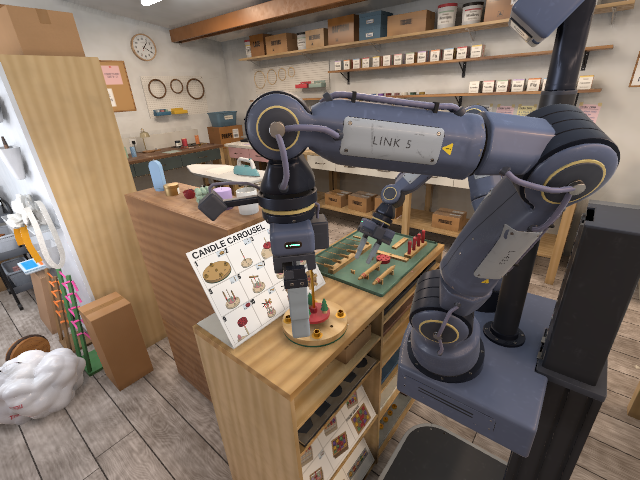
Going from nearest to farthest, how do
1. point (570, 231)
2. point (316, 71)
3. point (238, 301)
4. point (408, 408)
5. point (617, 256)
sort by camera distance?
point (617, 256)
point (238, 301)
point (408, 408)
point (570, 231)
point (316, 71)

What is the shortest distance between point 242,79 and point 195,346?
4.432 meters

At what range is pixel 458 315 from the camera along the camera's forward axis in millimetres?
564

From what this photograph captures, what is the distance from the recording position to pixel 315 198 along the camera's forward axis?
377 millimetres

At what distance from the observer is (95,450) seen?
158.6cm

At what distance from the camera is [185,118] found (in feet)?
15.715

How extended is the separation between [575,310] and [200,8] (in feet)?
14.157

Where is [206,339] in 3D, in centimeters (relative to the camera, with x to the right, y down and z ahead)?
(-34.6, 30.3, 100.7)

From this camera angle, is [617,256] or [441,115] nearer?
[441,115]

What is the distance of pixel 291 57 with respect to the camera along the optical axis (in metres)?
4.240

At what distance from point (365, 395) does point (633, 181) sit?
9.317ft

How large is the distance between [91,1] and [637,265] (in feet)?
15.987

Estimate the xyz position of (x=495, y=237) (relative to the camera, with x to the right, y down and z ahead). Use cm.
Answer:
(23.2, -0.3, 43.7)

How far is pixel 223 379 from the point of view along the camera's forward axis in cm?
103.8

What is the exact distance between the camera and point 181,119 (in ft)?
15.577

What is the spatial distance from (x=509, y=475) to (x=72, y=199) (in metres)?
2.111

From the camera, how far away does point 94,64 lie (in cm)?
164.5

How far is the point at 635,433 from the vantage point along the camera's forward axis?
5.028 ft

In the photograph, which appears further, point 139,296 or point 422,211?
point 422,211

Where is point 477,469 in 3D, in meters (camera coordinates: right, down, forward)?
(0.566, 0.825, 1.189)

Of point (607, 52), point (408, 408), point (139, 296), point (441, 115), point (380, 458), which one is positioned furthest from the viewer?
point (607, 52)

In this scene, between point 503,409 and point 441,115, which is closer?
point 441,115

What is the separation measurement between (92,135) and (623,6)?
132.64 inches
